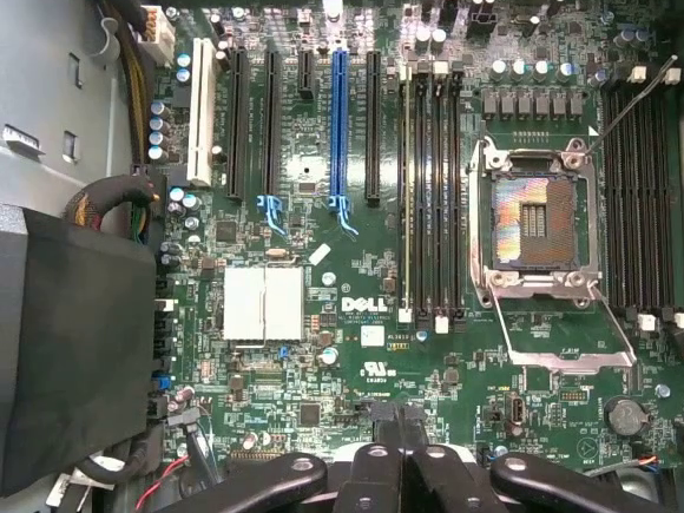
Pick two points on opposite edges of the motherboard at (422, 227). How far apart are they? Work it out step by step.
Physical size ~ 30.9 cm
Endpoints: (164, 228), (681, 227)
Size in the image = sqrt((681 - 164)**2 + (228 - 227)**2) = 517 px
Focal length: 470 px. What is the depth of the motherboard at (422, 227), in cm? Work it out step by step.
Depth = focal length * physical size / size in the image = 470 * 30.9 / 517 = 28.1 cm
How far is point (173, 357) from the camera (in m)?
0.27
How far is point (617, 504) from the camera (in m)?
0.09
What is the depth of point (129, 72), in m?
0.26
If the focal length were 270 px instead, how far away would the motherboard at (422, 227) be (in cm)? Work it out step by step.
Depth = focal length * physical size / size in the image = 270 * 30.9 / 517 = 16.1 cm
